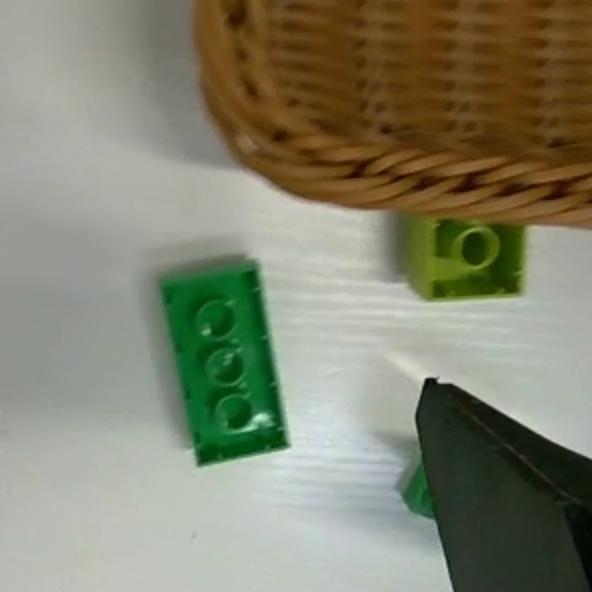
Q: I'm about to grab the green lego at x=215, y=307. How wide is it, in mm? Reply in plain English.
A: 30 millimetres, roughly.
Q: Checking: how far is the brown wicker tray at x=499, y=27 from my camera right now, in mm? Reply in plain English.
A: I'd say 231 millimetres.
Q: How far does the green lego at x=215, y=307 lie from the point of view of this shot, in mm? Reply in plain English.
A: It's roughly 247 millimetres from the lens.
